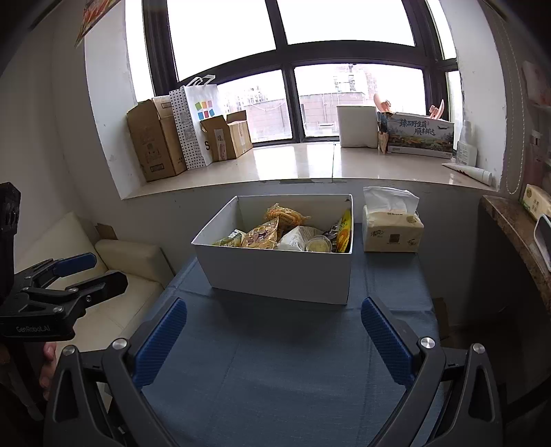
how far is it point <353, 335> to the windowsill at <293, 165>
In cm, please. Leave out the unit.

53.1

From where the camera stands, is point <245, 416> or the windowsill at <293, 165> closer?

point <245, 416>

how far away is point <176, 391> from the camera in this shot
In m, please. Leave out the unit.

0.251

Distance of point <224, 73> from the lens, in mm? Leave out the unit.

846

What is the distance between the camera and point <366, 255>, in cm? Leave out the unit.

44.2

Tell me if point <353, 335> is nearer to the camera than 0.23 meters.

No.

